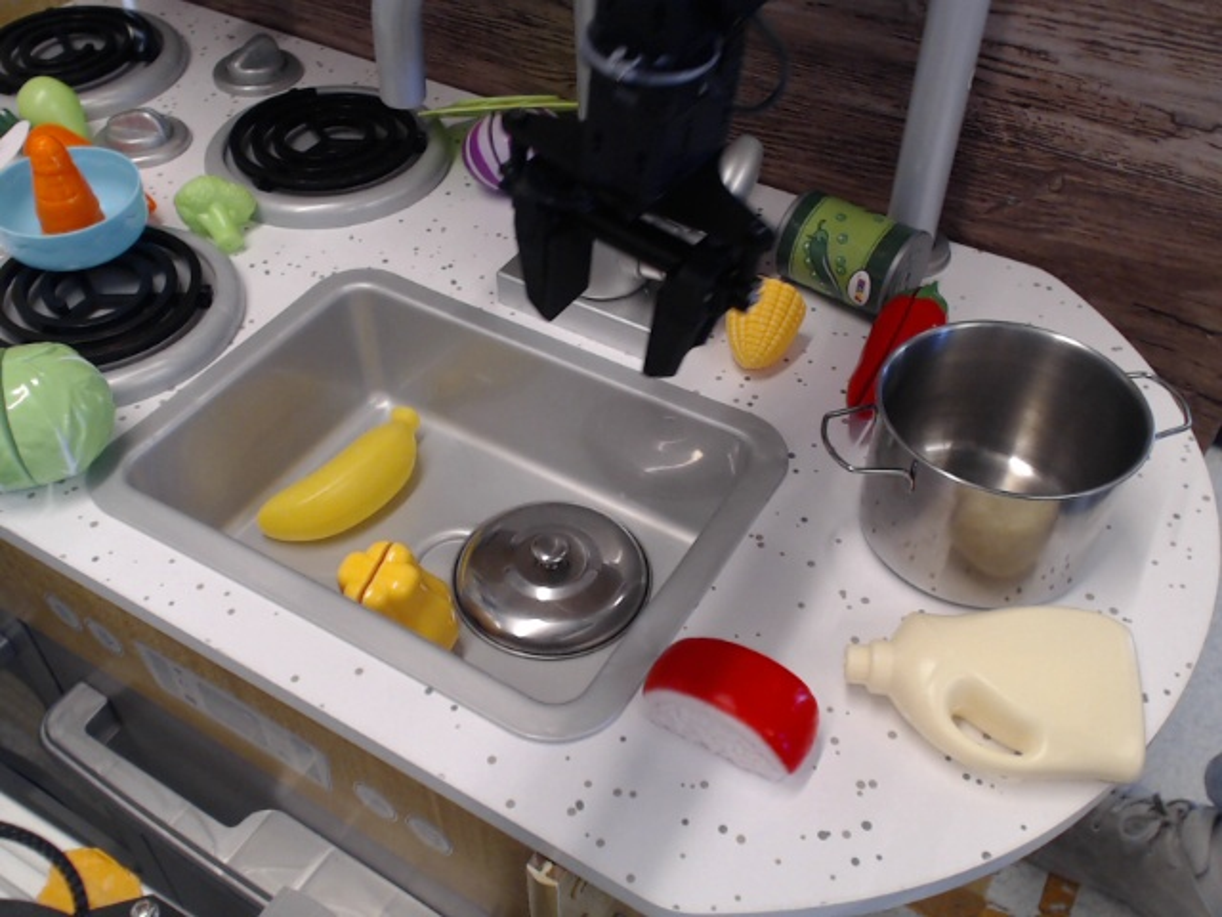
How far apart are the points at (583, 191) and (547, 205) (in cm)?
1.5
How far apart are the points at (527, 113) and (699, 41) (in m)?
0.078
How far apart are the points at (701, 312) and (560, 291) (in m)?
0.069
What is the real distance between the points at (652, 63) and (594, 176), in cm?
4.7
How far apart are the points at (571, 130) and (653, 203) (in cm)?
4.6
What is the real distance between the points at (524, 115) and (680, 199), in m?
0.065
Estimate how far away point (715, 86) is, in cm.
35.3
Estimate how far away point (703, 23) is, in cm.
32.2
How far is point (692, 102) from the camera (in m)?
0.344
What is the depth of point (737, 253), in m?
0.373
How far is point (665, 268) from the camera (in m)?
0.379
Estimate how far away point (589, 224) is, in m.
0.387
